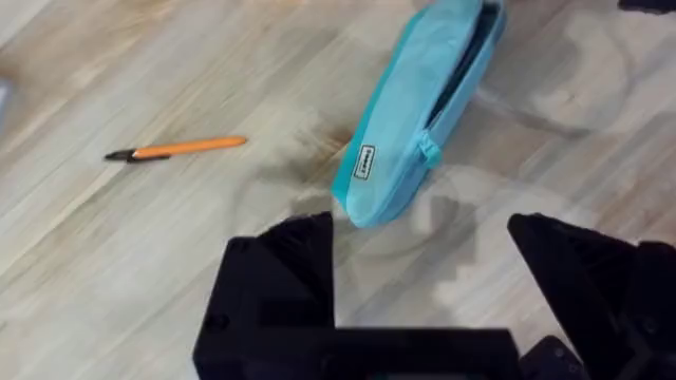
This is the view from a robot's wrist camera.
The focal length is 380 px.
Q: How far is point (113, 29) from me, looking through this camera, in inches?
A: Somewhere near 15.8 in.
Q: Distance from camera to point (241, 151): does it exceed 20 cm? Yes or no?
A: Yes.
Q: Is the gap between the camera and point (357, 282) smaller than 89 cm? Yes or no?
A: Yes.
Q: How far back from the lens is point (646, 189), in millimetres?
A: Its depth is about 400 mm.
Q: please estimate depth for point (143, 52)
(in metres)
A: 0.402 m, roughly.
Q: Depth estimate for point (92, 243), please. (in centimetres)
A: That's 40.3 cm.
